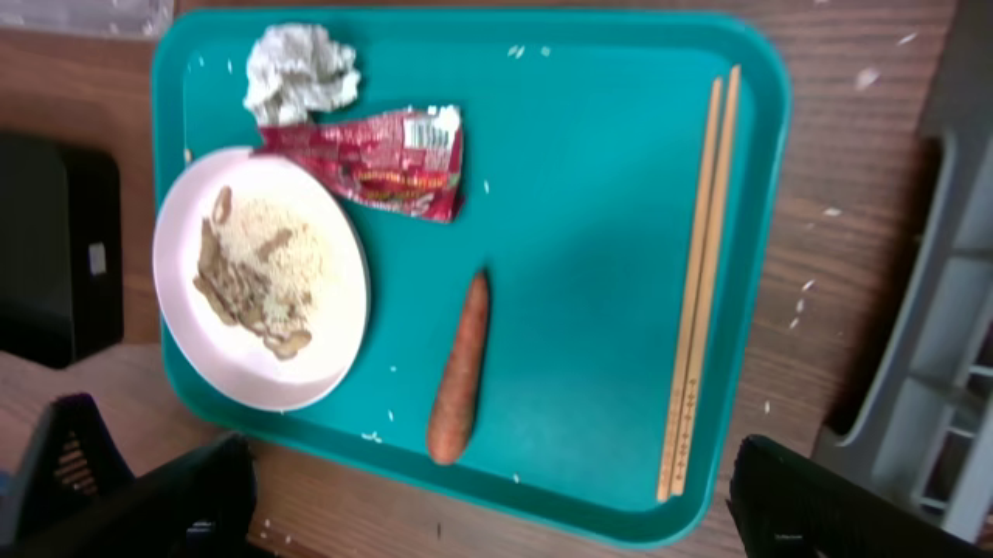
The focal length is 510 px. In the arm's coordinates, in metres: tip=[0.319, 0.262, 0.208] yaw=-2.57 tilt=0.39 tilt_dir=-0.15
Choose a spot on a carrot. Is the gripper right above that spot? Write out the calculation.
Carrot: at (453, 413)
Where the gripper would land: (600, 276)
Error right in the image ~ -0.085 m
Error up in the image ~ -0.087 m
Image right, in the arm's axes = (cos(yaw), sin(yaw)) = (cos(-2.57), sin(-2.57)) = (-0.841, -0.541)
Image up, in the arm's axes = (-sin(yaw), cos(yaw)) = (0.541, -0.841)
Move = error right * image right + error up * image up = -0.085 * (-0.841, -0.541) + (-0.087) * (0.541, -0.841) = (0.024, 0.119) m
Goal = tip + move = (0.319, 0.262) + (0.024, 0.119) = (0.343, 0.381) m
Distance to move = sqrt(0.024**2 + 0.119**2) = 0.121 m
Lined up (within 0.02 m)? 0.121 >= 0.02, so no
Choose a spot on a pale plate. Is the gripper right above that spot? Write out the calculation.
Pale plate: at (270, 385)
Where the gripper would land: (600, 276)
Error right in the image ~ -0.242 m
Error up in the image ~ -0.097 m
Image right, in the arm's axes = (cos(yaw), sin(yaw)) = (cos(-2.57), sin(-2.57)) = (-0.841, -0.541)
Image up, in the arm's axes = (-sin(yaw), cos(yaw)) = (0.541, -0.841)
Move = error right * image right + error up * image up = -0.242 * (-0.841, -0.541) + (-0.097) * (0.541, -0.841) = (0.151, 0.212) m
Goal = tip + move = (0.319, 0.262) + (0.151, 0.212) = (0.470, 0.474) m
Distance to move = sqrt(0.151**2 + 0.212**2) = 0.260 m
Lined up (within 0.02 m)? 0.260 >= 0.02, so no
